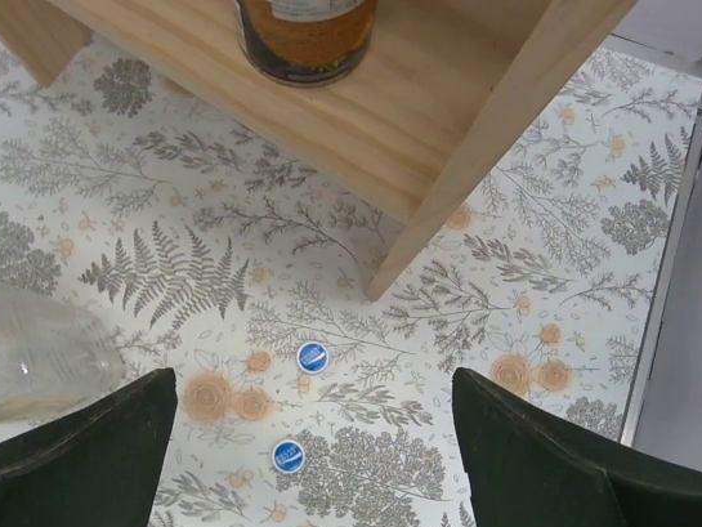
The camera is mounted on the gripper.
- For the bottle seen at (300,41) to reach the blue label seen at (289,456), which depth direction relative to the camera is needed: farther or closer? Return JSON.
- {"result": "farther"}
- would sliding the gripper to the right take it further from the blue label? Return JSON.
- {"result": true}
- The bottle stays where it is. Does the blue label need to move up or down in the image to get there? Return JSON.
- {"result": "up"}
